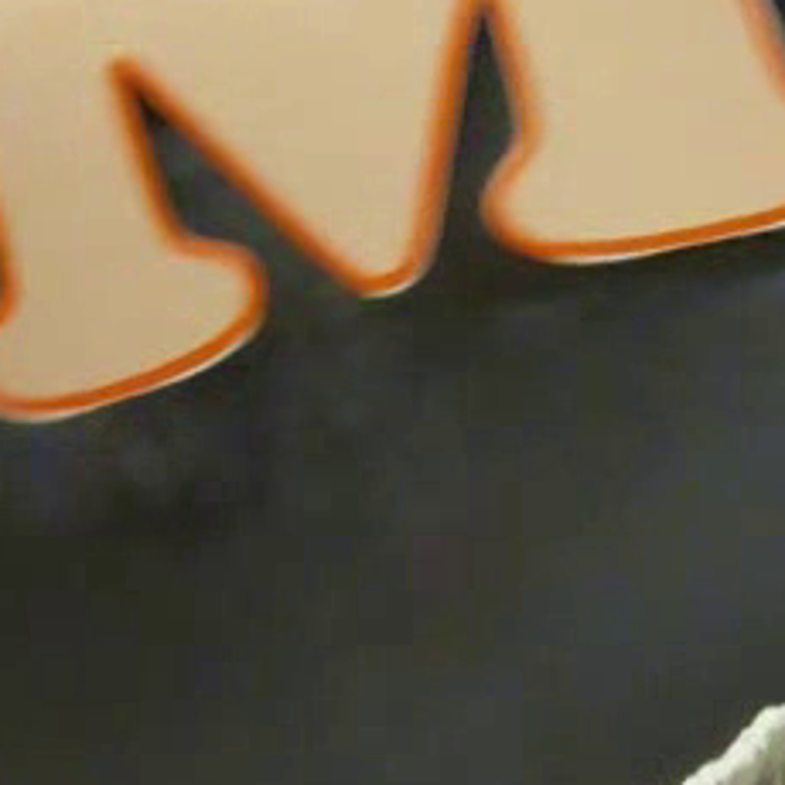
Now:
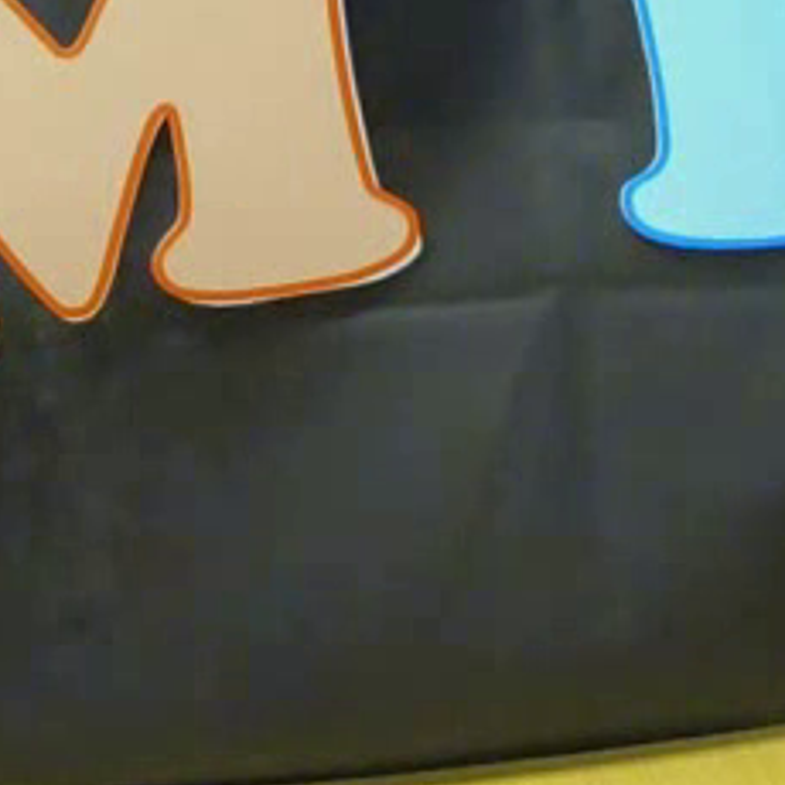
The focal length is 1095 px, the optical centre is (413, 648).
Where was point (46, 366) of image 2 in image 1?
[343, 366]
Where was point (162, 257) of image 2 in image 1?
[502, 195]
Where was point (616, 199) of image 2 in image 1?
out of view
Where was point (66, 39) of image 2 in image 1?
out of view
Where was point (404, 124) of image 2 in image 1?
out of view
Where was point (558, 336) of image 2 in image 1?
out of view
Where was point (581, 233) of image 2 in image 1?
out of view
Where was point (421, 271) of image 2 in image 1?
out of view
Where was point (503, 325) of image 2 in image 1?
out of view
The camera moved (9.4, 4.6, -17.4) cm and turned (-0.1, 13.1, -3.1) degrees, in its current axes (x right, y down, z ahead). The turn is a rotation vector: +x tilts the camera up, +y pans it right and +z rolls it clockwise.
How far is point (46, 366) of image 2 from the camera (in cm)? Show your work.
In image 1: (343, 366)
Lens distortion: too large to triangulate
Depth ~ 55.3 cm
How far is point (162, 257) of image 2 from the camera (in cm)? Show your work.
In image 1: (502, 195)
Lens distortion: too large to triangulate
Depth ~ 53.5 cm
